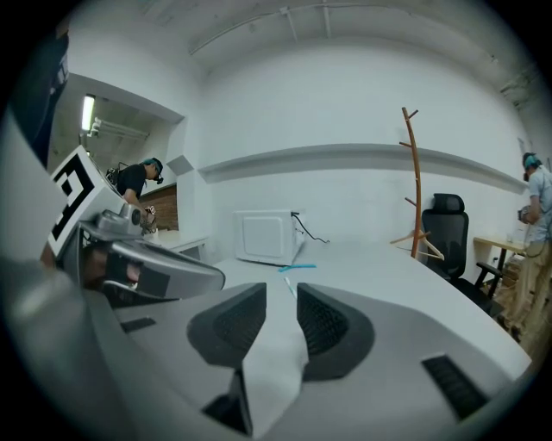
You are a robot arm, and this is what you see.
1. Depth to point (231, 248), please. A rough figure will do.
56in
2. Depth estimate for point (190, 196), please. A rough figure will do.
53in
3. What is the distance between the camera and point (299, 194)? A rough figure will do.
44in
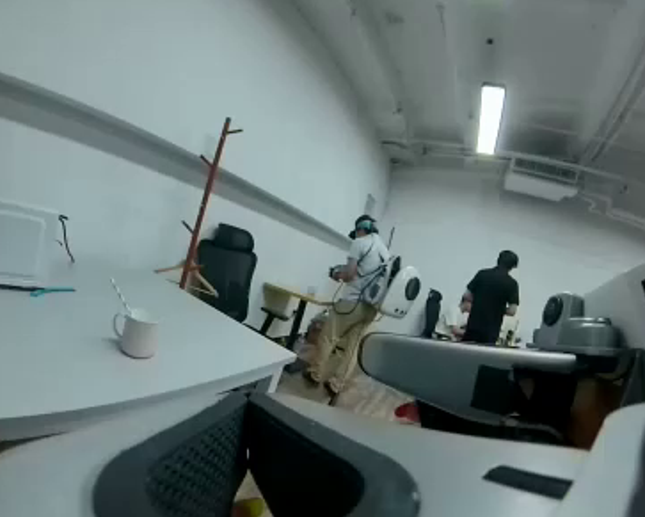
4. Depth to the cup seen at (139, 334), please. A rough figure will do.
18in
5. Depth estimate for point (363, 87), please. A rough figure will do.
113in
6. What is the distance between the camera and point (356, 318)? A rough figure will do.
94in
